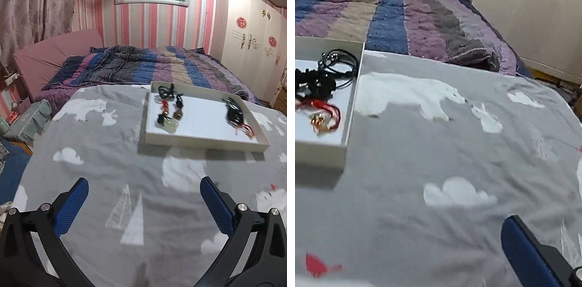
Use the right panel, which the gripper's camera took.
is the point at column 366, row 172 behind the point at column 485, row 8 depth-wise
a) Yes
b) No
b) No
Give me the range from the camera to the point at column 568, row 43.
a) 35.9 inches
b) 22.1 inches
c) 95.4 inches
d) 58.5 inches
c) 95.4 inches
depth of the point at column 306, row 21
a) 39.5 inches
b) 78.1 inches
a) 39.5 inches
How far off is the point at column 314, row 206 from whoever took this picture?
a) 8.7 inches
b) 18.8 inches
a) 8.7 inches
